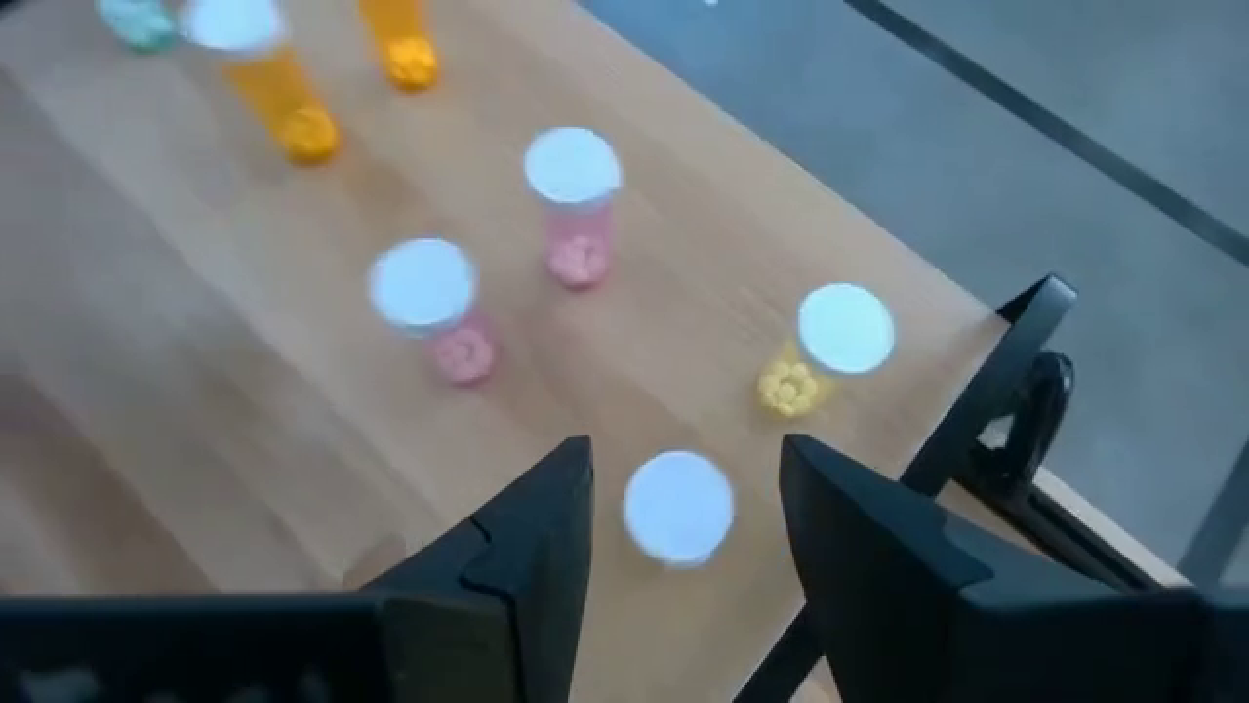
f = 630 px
The yellow bottle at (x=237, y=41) stays where it is. Does the cap at (x=678, y=495) need to be moved left or right to reach it?
left
With the cap at (x=678, y=495) as the fixed target, is the yellow bottle moved down or up in the image?
down
Is the cap at (x=678, y=495) under 2 in across?
yes
